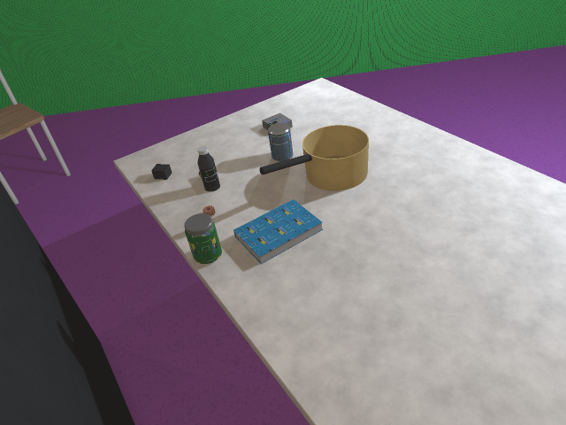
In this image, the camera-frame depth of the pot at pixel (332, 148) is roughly 1.49 m.
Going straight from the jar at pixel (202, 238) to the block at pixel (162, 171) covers 0.47 m.
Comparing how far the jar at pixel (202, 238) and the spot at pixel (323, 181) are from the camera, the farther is the spot at pixel (323, 181).
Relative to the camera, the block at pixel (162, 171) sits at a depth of 1.50 m.
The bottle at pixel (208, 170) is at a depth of 1.39 m.
